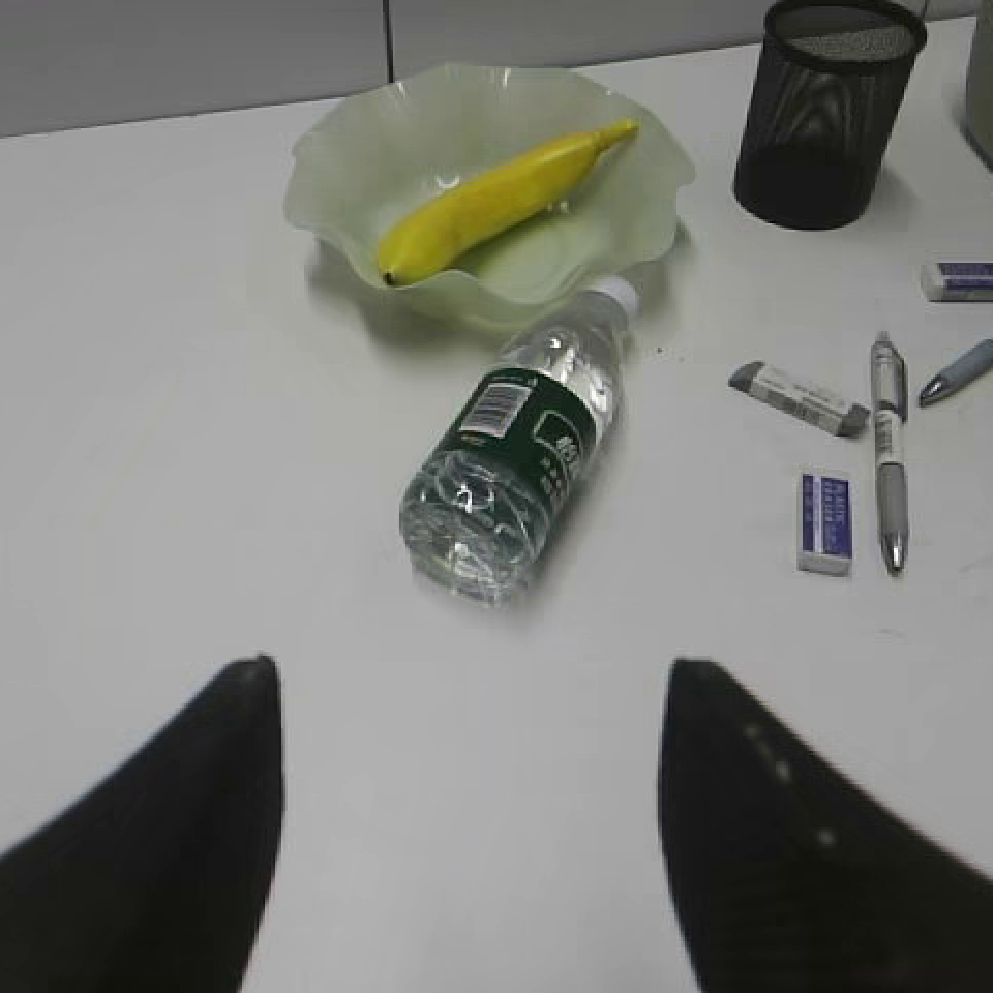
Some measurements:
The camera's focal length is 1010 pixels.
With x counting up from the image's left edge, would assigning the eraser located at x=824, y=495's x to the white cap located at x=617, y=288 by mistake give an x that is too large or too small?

Too large

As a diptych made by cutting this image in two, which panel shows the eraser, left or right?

Right

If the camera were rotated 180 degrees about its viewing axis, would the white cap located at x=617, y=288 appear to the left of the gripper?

Yes

